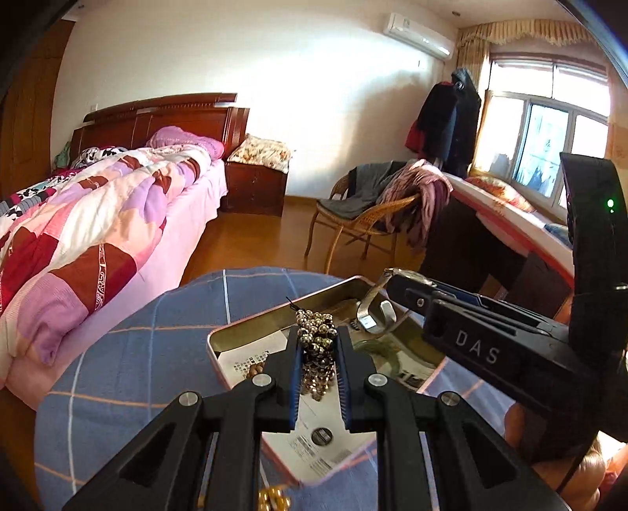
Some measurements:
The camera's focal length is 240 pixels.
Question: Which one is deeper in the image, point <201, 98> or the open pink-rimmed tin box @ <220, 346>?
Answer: Point <201, 98>.

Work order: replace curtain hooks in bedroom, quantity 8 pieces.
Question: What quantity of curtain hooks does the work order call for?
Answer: 8 pieces

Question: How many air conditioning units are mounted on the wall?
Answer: There is one air conditioning unit on the wall.

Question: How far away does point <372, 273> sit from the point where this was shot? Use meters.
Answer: 1.59 m.

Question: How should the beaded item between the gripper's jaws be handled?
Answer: Grip it gently and move it slowly so the beads don't snag, break or slip out.

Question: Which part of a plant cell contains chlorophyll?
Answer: The chloroplast

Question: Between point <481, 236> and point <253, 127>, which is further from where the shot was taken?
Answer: Point <253, 127>.

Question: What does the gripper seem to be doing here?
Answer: It seems to be picking up or putting down a beaded, jewelry-like item at an open tin.

